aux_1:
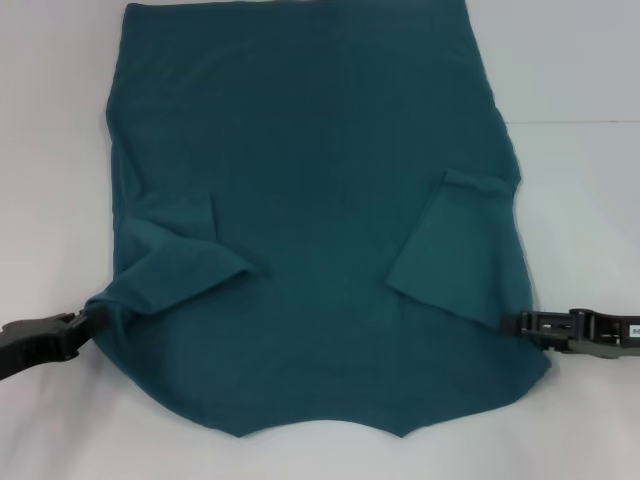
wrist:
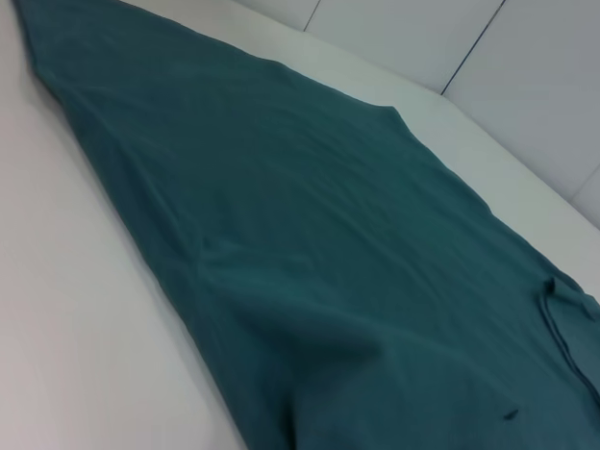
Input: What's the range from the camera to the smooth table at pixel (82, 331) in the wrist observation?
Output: Roughly 24.3 centimeters
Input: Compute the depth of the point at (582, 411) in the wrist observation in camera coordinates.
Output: Roughly 40.8 centimeters
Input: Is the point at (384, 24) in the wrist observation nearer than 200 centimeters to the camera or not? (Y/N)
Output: Y
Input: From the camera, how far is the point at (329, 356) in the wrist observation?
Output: Roughly 27.8 centimeters
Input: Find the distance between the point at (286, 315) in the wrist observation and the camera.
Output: Roughly 28.9 centimeters
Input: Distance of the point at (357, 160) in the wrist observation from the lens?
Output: Roughly 61.4 centimeters
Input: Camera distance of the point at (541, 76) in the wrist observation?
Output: Roughly 111.6 centimeters
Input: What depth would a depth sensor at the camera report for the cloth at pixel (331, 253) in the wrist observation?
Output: Roughly 40.9 centimeters
